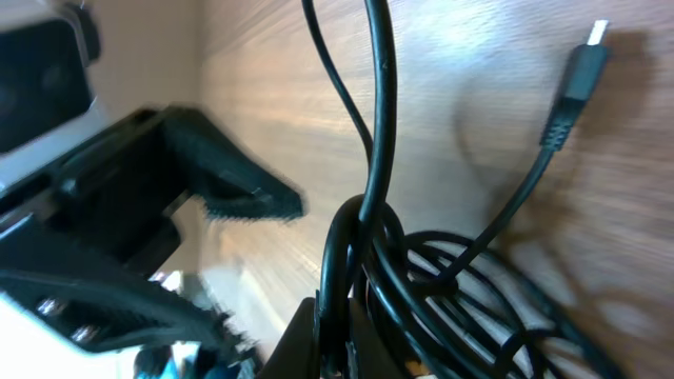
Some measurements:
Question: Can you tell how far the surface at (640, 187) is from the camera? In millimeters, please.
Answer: About 133 millimeters

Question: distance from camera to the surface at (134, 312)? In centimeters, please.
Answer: About 11.3 centimeters

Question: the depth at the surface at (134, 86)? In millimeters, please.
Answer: About 690 millimeters

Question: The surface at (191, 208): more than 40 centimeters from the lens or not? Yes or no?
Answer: Yes

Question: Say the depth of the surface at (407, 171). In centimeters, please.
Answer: About 23.9 centimeters

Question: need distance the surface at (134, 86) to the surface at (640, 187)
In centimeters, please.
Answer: About 79.5 centimeters

